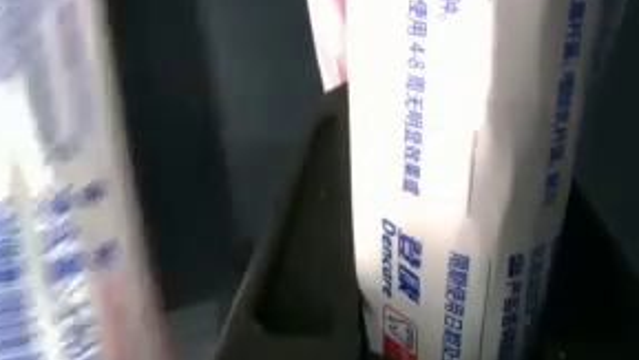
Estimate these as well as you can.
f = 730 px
Tell me how far it is between point x=51, y=288 and point x=147, y=316. In centimeters, please. Digits only.
Answer: 1.7
Tell me how far it is between point x=9, y=297 and point x=259, y=157. In centimeters, please. Digits only.
Answer: 8.5
Tell me how far it is between point x=171, y=301 and point x=116, y=204. In centimeters, please. Digits only.
Answer: 7.0
Can you tell me which is farther away, point x=147, y=316 or point x=171, y=301?
Answer: point x=171, y=301
Tell me the distance from the viewpoint to point x=25, y=343. In centimeters, please. Digits only.
Answer: 11.8
Is it more than 8cm from the camera to point x=259, y=157? (yes/no)
Answer: Yes.
What depth does the camera see point x=51, y=288 at, in centimeters? Digits only.
Answer: 11.8
